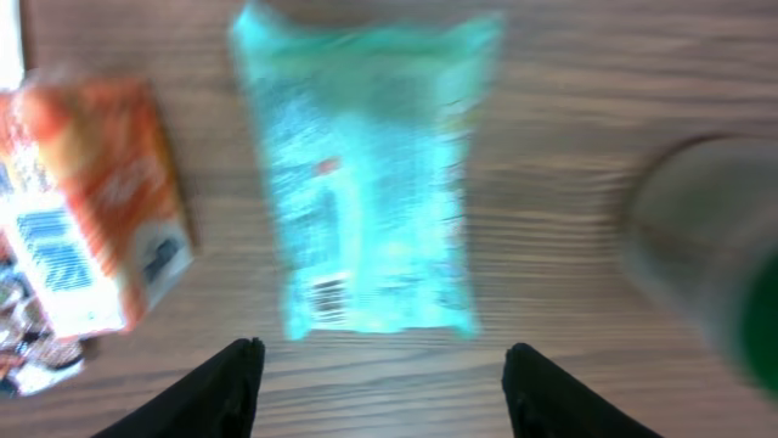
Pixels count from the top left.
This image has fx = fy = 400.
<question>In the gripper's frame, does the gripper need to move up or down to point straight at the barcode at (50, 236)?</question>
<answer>up</answer>
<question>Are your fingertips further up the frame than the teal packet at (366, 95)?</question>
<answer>no</answer>
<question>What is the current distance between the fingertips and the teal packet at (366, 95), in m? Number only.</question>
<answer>0.076</answer>
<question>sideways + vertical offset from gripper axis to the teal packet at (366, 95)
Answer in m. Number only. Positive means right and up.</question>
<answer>-0.006, 0.055</answer>
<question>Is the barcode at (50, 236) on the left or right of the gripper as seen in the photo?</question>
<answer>left</answer>
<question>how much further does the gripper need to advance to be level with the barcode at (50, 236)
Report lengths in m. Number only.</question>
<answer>0.023</answer>
